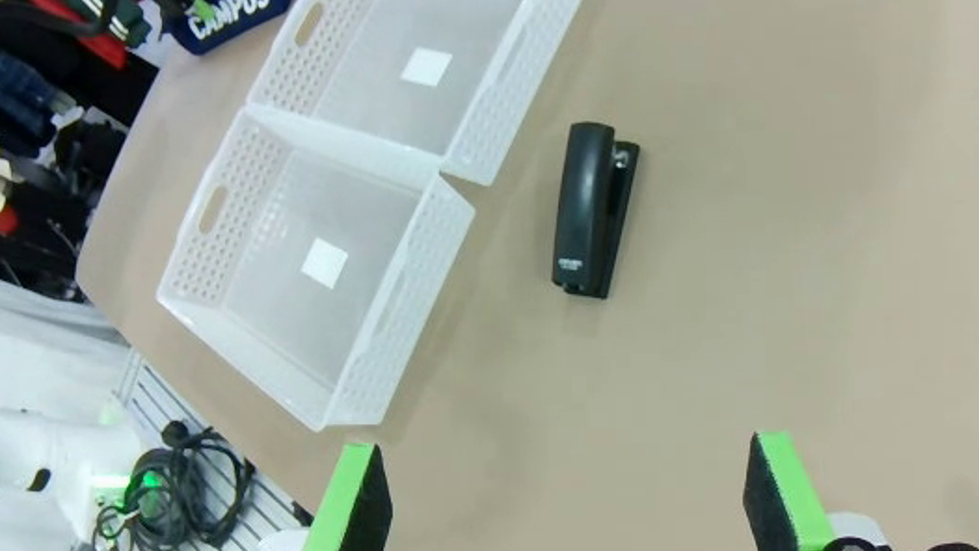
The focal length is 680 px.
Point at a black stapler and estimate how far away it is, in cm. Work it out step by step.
Location: (600, 164)
Endpoints: (574, 292), (607, 128)
Apparent span = sqrt((607 - 574)^2 + (292 - 128)^2) = 167 px
Actual span ≈ 11.3 cm
Distance = focal length * actual span / apparent span = 680 * 11.3 / 167 = 46.0 cm
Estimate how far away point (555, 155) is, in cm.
52.9
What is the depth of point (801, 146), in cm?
44.3
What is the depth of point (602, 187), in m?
0.450
